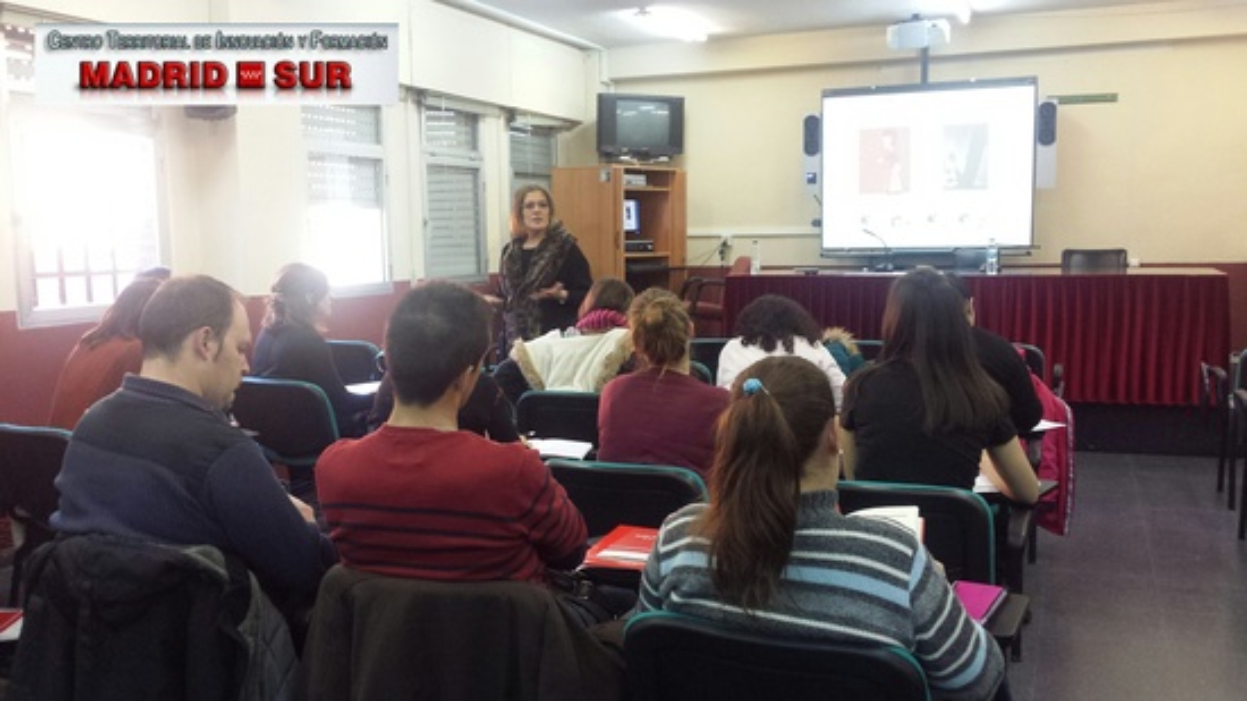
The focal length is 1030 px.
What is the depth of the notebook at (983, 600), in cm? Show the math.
Edges: (954, 591), (1007, 592)
True size ≈ 9.0 cm
Size in the image = sqrt((1007 - 954)^2 + (592 - 591)^2) = 53 px
Distance from the camera = focal length * true size / size in the image = 1030 * 9.0 / 53 = 174.9 cm
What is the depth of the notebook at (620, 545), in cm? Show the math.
Edges: (582, 565), (657, 529)
True size ≈ 16.2 cm
Size in the image = sqrt((657 - 582)^2 + (565 - 529)^2) = 83 px
Distance from the camera = focal length * true size / size in the image = 1030 * 16.2 / 83 = 201.0 cm
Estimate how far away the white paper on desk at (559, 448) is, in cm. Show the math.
Edges: (526, 444), (593, 447)
True size ≈ 18.7 cm
Size in the image = sqrt((593 - 526)^2 + (447 - 444)^2) = 67 px
Distance from the camera = focal length * true size / size in the image = 1030 * 18.7 / 67 = 287.5 cm
